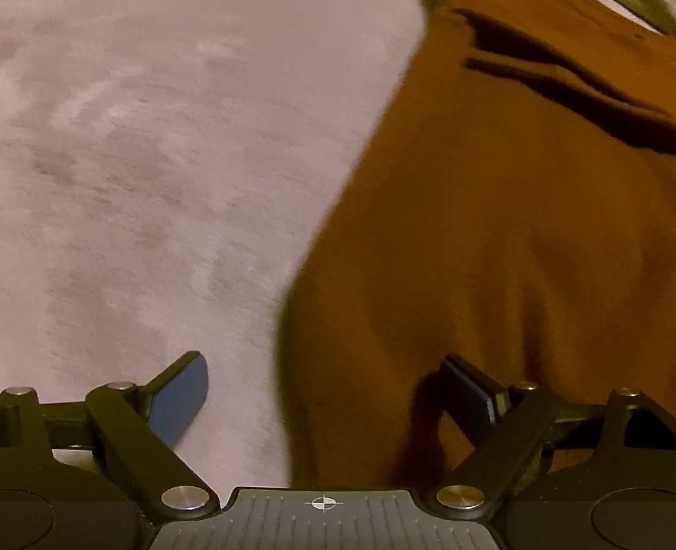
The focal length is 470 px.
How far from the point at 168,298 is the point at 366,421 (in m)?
0.084

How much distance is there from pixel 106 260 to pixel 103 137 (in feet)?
0.205

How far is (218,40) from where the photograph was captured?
0.228m

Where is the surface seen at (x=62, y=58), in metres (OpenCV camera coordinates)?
(-0.152, -0.117, 0.204)

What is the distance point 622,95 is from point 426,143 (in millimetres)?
157

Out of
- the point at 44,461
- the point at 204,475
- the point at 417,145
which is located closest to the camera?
the point at 44,461

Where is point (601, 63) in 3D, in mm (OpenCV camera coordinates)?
(206, -159, 291)

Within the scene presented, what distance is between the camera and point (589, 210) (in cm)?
20.4

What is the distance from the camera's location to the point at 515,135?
0.721ft

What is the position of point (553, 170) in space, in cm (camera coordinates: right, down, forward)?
(10.9, -5.1, 21.3)

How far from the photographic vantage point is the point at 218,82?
211mm

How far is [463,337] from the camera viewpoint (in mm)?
169

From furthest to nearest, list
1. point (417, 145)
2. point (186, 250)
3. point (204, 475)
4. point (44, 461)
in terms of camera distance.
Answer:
point (417, 145) > point (186, 250) > point (204, 475) > point (44, 461)

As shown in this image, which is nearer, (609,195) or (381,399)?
(381,399)

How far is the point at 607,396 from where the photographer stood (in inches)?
6.46

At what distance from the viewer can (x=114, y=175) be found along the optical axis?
0.180 m

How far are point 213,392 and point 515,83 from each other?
233 millimetres

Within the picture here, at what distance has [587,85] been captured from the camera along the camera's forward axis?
24.3 cm

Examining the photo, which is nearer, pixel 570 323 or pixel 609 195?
pixel 570 323

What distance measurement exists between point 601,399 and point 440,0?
249 millimetres

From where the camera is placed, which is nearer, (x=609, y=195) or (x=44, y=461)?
(x=44, y=461)

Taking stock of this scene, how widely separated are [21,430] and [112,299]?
0.317 ft

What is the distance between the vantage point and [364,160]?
184 mm
